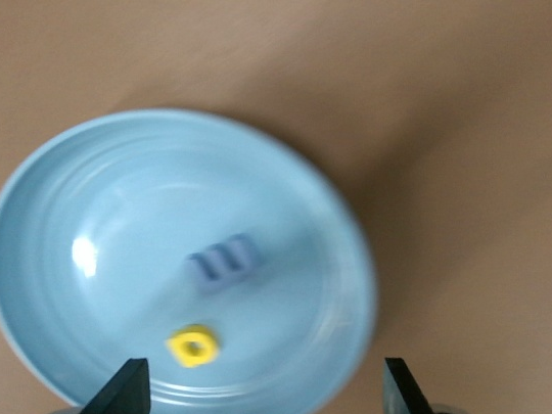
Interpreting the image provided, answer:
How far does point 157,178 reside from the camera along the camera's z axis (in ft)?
0.663

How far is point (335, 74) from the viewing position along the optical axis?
0.607 feet

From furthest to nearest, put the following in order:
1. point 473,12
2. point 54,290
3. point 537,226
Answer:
point 54,290, point 537,226, point 473,12

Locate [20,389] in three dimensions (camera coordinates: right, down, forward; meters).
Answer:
(-0.166, 0.119, 0.259)

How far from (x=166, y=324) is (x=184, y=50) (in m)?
0.149

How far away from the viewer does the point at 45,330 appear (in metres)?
0.226

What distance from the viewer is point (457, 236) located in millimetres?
207

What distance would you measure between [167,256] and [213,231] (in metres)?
0.030

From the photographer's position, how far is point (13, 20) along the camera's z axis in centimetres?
18.7

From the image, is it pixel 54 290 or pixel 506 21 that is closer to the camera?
pixel 506 21

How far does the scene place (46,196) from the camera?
202 millimetres

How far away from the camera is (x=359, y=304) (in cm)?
20.2

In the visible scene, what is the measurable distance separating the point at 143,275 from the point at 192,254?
32 millimetres

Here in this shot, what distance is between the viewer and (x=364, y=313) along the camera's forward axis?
0.200m

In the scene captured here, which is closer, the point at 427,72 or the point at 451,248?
the point at 427,72

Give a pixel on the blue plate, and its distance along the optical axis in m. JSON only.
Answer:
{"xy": [116, 192], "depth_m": 0.206}

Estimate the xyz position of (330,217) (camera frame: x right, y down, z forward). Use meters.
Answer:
(0.026, 0.005, 0.189)

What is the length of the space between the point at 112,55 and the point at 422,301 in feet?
0.672
